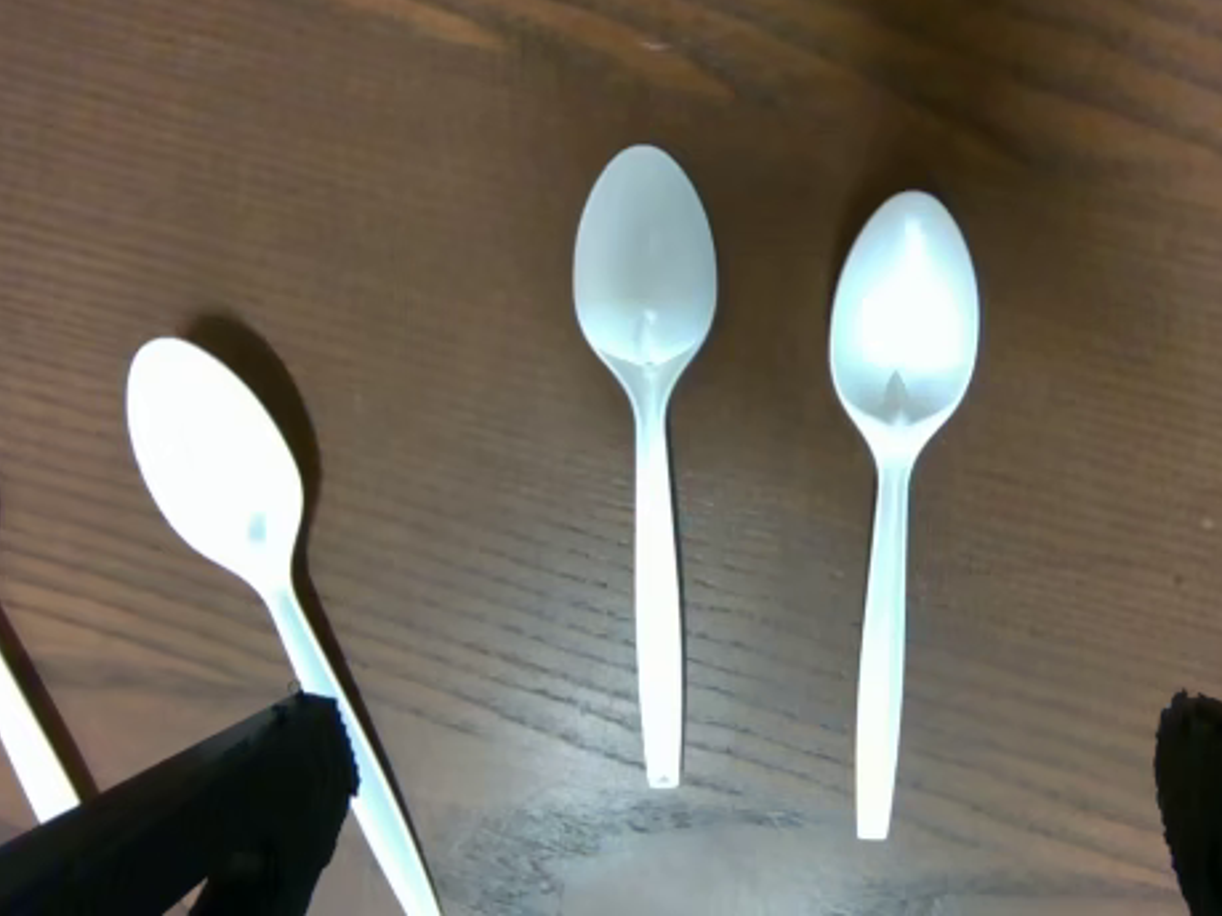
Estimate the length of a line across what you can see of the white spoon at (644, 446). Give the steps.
Physical size ≈ 16.5 cm
Edges: (644, 147), (644, 765)
Size in pixels = 765 - 147 = 618 px
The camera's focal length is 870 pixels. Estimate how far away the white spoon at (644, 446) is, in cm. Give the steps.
Distance from the camera = focal length × physical size / size in pixels = 870 × 16.5 / 618 = 23.2 cm
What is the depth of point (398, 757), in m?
0.233
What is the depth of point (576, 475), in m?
0.232
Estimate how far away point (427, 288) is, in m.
0.231
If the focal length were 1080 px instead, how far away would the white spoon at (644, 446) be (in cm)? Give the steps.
Distance from the camera = focal length × physical size / size in pixels = 1080 × 16.5 / 618 = 28.8 cm
